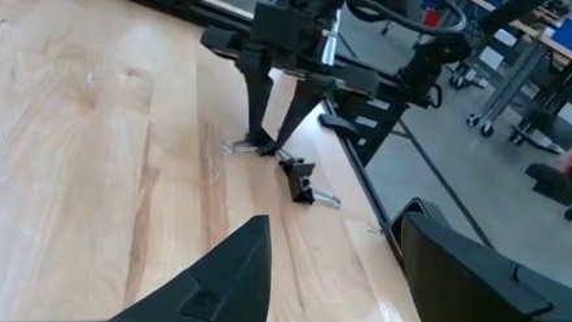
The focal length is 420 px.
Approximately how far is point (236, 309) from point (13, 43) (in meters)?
0.44

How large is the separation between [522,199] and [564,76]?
1.36m

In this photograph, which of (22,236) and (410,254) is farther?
(22,236)

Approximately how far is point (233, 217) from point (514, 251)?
8.120 feet

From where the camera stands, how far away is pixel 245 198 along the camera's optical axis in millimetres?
363

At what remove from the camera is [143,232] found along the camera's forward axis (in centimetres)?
28.8

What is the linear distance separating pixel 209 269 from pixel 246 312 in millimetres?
10

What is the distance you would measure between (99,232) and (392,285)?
0.767 feet

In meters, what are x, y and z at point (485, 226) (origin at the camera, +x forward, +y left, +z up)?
(2.456, -1.186, -0.391)

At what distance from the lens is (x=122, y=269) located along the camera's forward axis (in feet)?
0.84

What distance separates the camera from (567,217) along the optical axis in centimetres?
316.1

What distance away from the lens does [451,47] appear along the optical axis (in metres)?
0.72

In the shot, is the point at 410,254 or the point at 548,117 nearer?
the point at 410,254

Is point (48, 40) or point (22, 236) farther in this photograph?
point (48, 40)

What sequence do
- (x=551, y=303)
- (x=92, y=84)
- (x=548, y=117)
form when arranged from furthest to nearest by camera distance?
(x=548, y=117), (x=92, y=84), (x=551, y=303)

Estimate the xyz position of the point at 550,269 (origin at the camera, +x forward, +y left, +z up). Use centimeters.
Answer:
(236.7, -152.3, -62.5)

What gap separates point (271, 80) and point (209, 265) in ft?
1.16

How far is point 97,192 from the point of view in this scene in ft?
0.98

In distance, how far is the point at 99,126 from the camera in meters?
0.36

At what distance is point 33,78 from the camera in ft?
1.22

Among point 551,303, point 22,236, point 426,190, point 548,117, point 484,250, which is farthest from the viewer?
point 548,117

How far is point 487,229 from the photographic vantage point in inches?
95.79

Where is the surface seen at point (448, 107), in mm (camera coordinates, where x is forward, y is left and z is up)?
(4196, -1647, 538)
